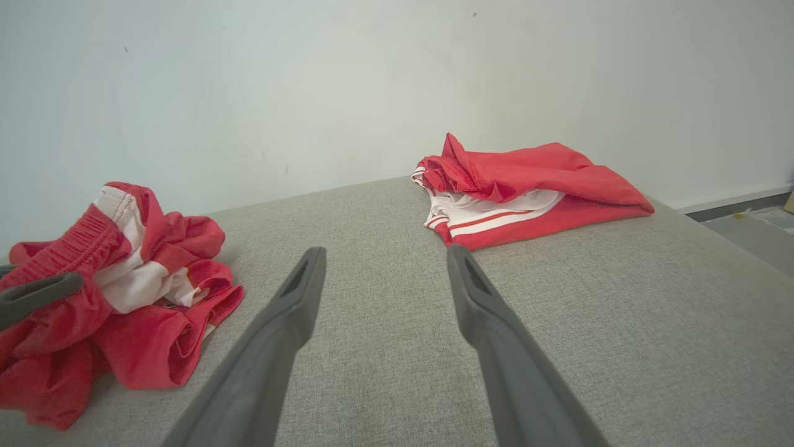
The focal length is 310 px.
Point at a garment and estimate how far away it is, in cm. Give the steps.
Location: (128, 326)
Edges: (75, 223), (137, 388)
Apparent size = sqrt((137 - 75)**2 + (388 - 223)**2) = 176 px
Physical size ~ 11.1 cm
Distance = focal length * physical size / apparent size = 310 * 11.1 / 176 = 19.6 cm
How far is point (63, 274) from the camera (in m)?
0.17
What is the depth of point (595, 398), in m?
0.17
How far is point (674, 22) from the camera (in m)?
0.54
